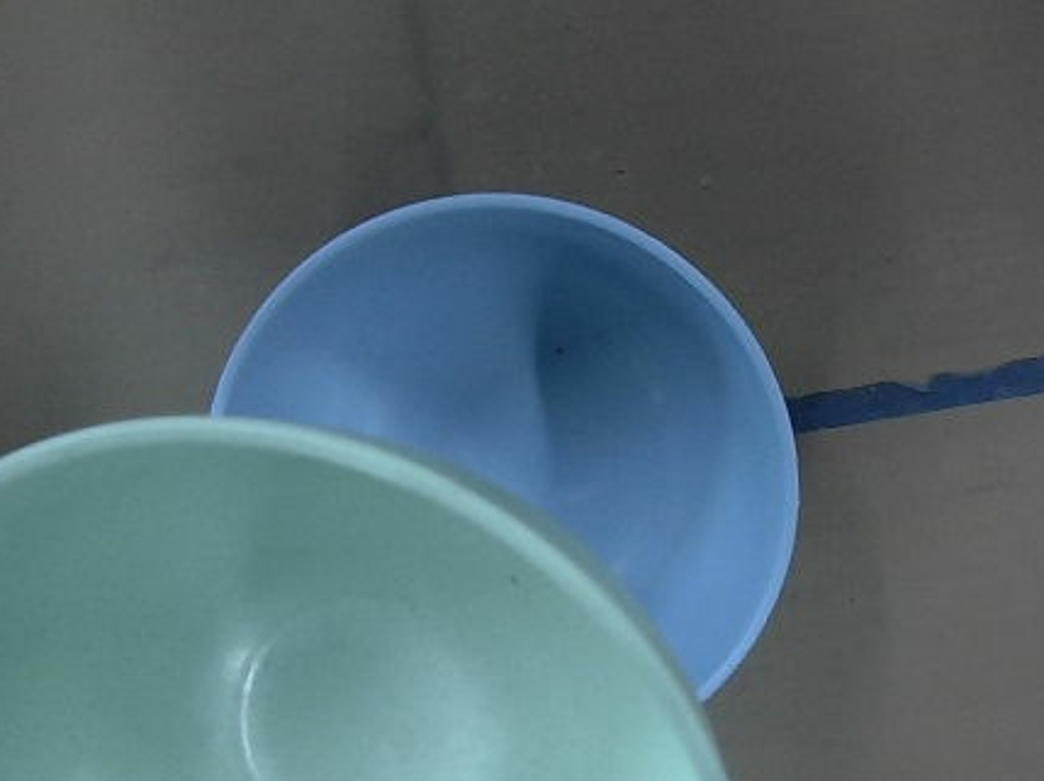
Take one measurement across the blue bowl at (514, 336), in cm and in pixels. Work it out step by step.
Real span: about 12.4 cm
Opposite edges: (314, 255), (793, 535)
Span in pixels = sqrt((793 - 314)^2 + (535 - 255)^2) = 555 px
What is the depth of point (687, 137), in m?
0.30
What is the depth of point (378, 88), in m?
0.29
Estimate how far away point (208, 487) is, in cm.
16.6
